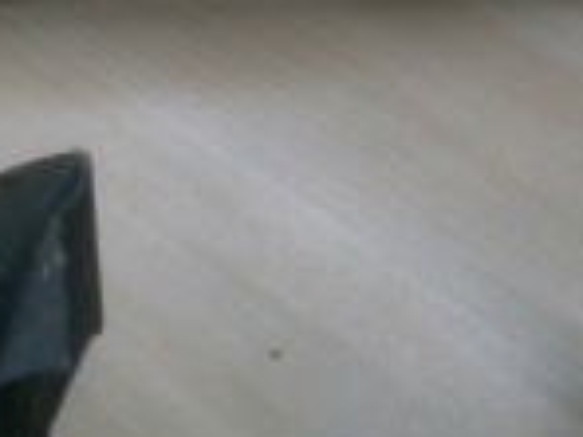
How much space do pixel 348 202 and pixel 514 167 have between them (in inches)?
1.08

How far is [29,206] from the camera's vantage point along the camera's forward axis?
0.08 meters

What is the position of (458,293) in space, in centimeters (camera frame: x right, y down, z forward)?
(2.5, 1.1, 13.0)

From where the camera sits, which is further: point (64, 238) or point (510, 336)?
point (510, 336)

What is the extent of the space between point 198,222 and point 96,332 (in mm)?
39

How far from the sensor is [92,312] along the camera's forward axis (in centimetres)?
9.6

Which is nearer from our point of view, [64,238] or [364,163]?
[64,238]

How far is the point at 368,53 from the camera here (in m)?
0.15

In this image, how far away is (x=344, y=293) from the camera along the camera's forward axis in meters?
0.13

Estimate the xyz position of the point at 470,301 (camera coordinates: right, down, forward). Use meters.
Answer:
(0.027, 0.012, 0.129)

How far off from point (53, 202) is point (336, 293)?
5.7cm

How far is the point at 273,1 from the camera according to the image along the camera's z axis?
0.501 ft

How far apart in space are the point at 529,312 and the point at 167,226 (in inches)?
2.24

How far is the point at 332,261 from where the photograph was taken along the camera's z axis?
0.436ft

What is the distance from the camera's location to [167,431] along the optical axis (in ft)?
0.41

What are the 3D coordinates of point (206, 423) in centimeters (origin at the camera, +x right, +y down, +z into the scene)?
(-1.2, 2.9, 12.4)

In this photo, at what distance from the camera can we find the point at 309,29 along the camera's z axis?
0.493 ft

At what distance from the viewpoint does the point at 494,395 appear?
4.87 inches

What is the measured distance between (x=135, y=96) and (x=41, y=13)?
26 millimetres

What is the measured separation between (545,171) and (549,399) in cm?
3.6
